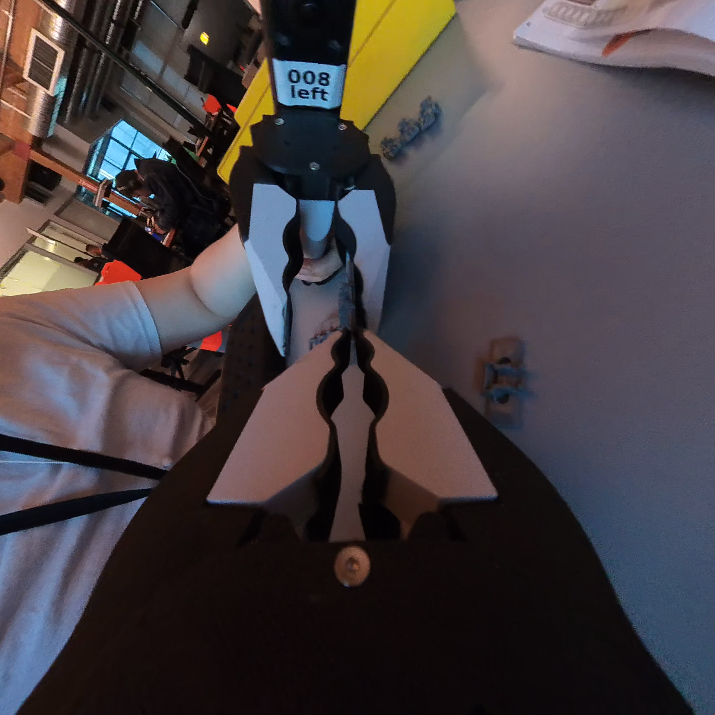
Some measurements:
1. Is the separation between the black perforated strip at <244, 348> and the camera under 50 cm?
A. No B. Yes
B
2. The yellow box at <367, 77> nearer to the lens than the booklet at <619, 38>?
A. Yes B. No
B
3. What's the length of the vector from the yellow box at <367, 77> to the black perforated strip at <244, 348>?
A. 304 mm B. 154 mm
A
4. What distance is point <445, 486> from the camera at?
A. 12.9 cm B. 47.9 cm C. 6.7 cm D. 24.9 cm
C
